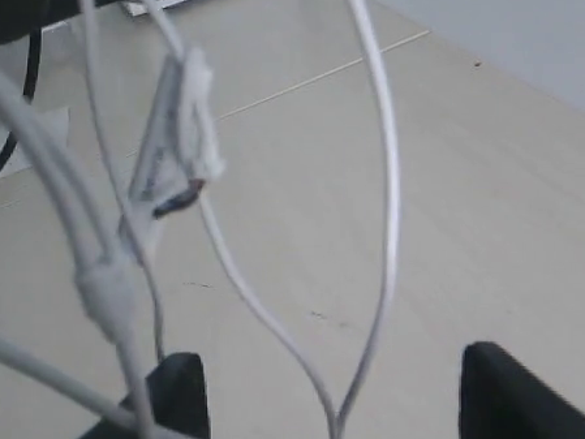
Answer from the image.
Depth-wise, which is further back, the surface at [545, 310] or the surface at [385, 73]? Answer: the surface at [385, 73]
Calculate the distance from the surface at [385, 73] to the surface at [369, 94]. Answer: approx. 4.4 cm
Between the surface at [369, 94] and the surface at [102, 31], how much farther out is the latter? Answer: approx. 32.1 cm
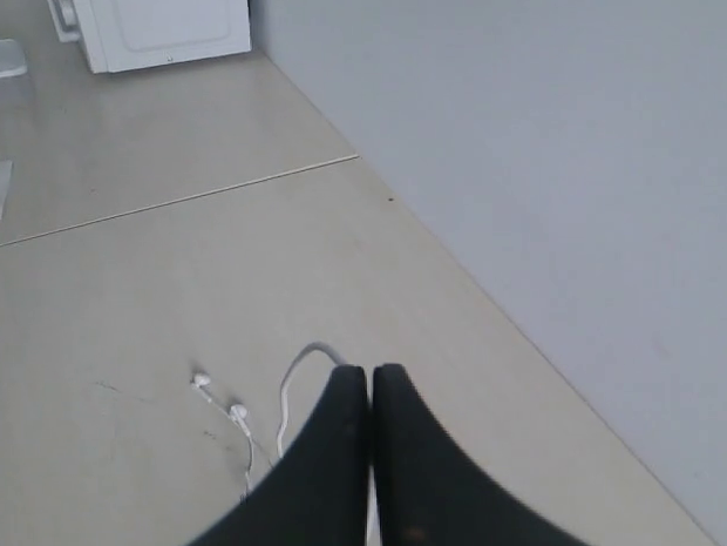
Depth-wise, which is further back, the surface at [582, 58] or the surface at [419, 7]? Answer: the surface at [419, 7]
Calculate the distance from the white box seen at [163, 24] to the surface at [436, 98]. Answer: approx. 61.3 cm
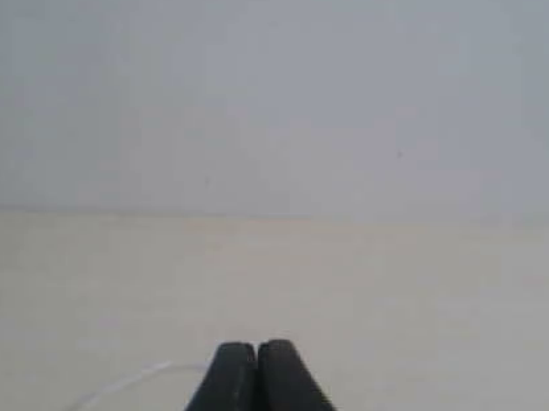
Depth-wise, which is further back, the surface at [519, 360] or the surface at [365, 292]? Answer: the surface at [365, 292]
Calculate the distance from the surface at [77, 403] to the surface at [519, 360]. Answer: approx. 33.2 cm
